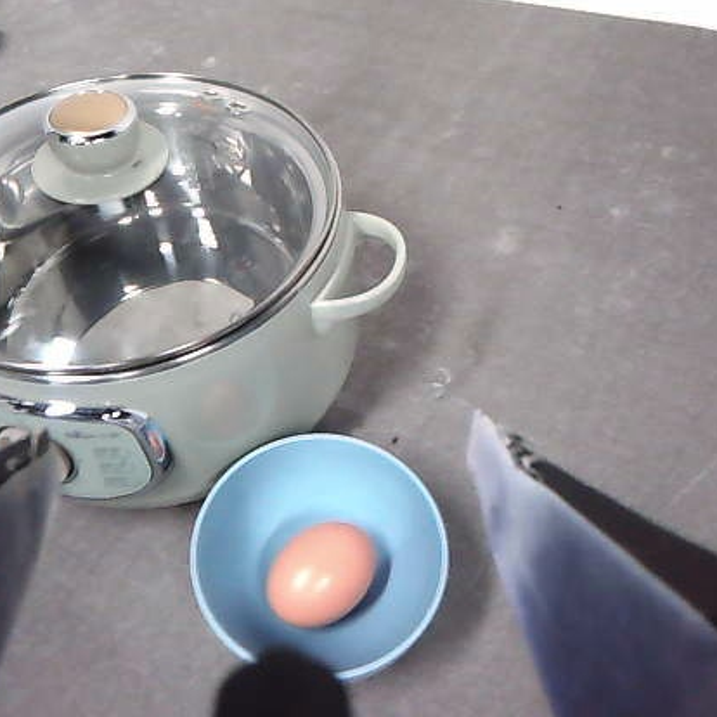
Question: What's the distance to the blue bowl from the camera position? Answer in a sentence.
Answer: The distance between the camera and the blue bowl comes out to 0.394 m.

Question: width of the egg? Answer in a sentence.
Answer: The span of the egg from edge to edge is 0.046 m.

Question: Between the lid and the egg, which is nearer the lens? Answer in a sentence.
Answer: Depth-wise, of the egg and the lid, the nearer is the egg.

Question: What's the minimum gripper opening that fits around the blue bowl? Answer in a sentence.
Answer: The true width of the blue bowl is 0.120 m.

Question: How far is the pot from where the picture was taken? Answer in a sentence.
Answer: The camera sees the pot at a depth of 0.383 m.

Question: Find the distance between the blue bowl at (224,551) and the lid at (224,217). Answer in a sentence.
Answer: From the blue bowl to the lid it is 0.209 m.

